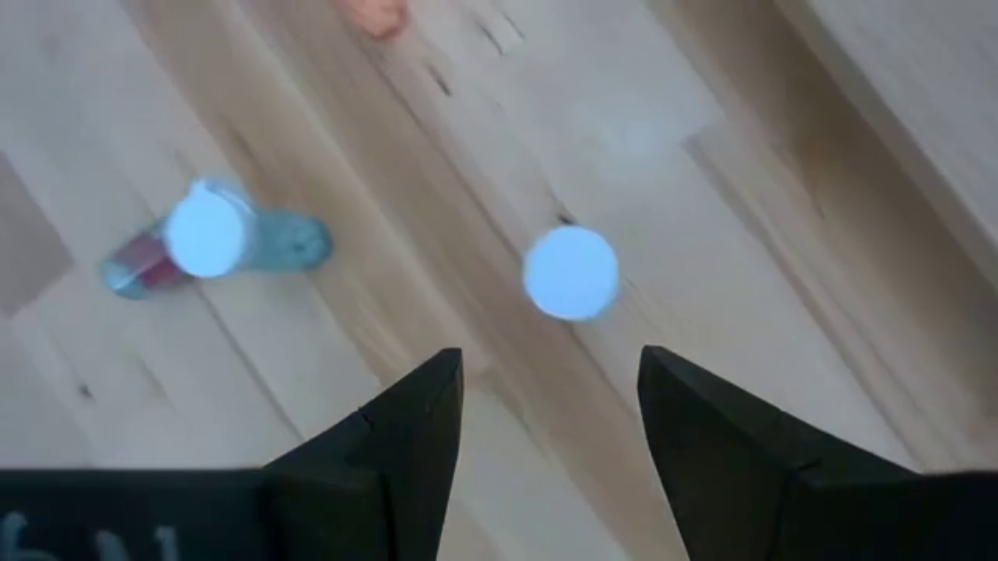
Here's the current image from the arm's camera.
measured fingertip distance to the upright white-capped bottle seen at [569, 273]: 0.036 m.
